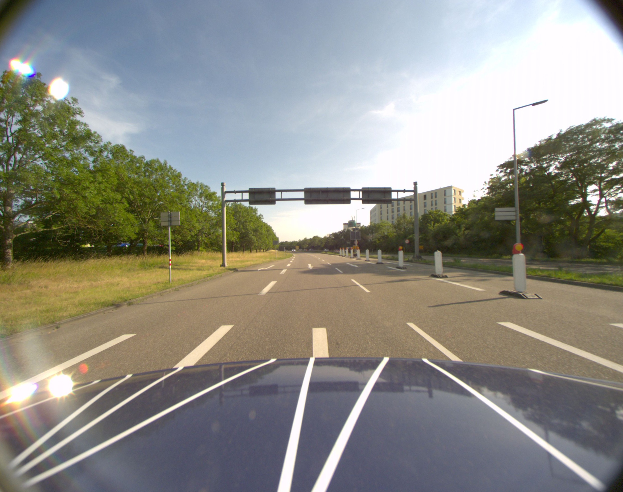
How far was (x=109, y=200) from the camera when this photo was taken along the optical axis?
12543 millimetres

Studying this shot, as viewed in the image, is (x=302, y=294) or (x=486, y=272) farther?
(x=486, y=272)

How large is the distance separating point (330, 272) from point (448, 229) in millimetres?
31472

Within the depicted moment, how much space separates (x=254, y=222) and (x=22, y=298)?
136 feet

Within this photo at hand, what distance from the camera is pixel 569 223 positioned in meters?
23.3

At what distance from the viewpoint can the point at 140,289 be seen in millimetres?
9259

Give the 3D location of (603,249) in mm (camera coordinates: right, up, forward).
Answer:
(32069, -78, 24141)

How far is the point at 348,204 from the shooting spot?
65.3ft

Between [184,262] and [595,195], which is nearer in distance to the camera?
[184,262]

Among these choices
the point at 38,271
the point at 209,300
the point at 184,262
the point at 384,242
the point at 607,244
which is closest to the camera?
the point at 209,300

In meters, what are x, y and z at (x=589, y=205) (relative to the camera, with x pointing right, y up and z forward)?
(25.83, 4.05, 20.39)

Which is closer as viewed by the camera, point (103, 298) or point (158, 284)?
point (103, 298)

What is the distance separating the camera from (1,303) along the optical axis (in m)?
7.12

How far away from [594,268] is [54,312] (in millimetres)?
27808

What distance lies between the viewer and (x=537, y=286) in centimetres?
798

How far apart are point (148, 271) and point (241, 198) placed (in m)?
8.97

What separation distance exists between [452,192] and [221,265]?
84006 millimetres

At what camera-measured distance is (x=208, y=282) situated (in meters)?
11.9

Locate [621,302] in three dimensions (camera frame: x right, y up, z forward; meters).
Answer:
(8.22, -1.43, 5.83)

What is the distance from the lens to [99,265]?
1414cm

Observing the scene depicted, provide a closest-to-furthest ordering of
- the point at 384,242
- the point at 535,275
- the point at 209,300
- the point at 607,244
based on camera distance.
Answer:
1. the point at 209,300
2. the point at 535,275
3. the point at 607,244
4. the point at 384,242

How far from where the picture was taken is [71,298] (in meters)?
8.16

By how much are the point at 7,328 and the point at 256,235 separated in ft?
140
